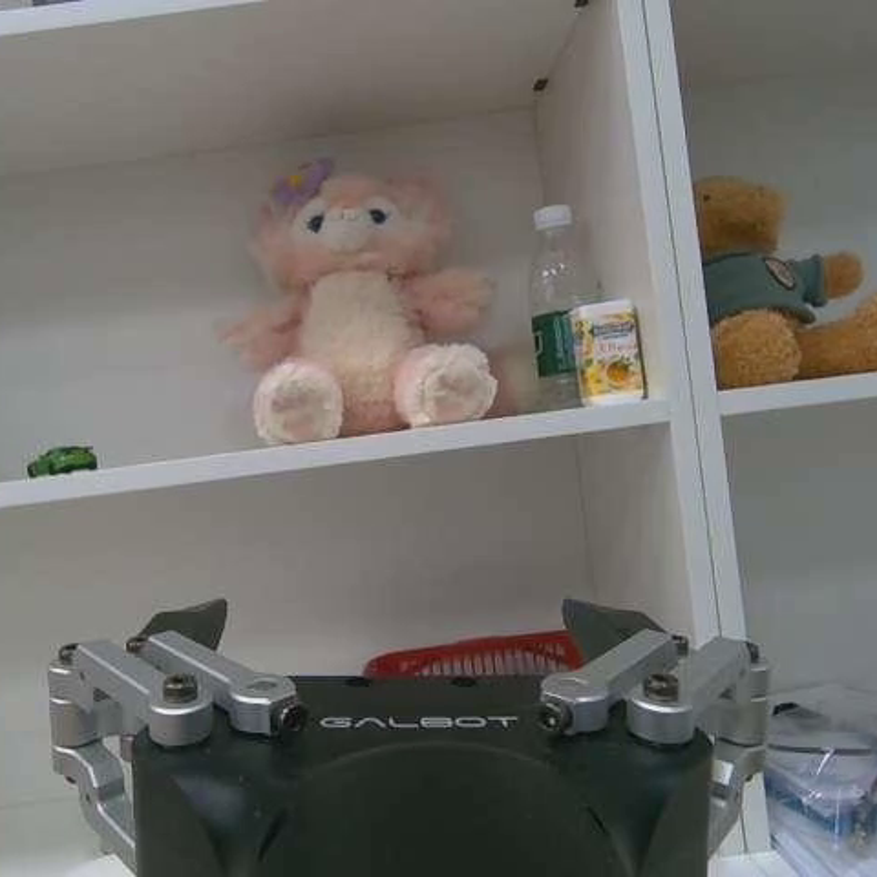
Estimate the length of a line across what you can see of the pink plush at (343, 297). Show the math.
Actual span: about 19.8 cm
Endpoints: (265, 307), (484, 279)
Span in the image = sqrt((484 - 265)^2 + (307 - 279)^2) = 221 px
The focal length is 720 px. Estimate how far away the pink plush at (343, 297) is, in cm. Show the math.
Distance = focal length * actual span / span in the image = 720 * 19.8 / 221 = 64.5 cm
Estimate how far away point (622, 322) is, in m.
0.56
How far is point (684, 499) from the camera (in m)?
0.53
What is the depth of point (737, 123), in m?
0.76
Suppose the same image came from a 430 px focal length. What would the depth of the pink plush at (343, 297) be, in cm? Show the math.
Distance = focal length * actual span / span in the image = 430 * 19.8 / 221 = 38.5 cm
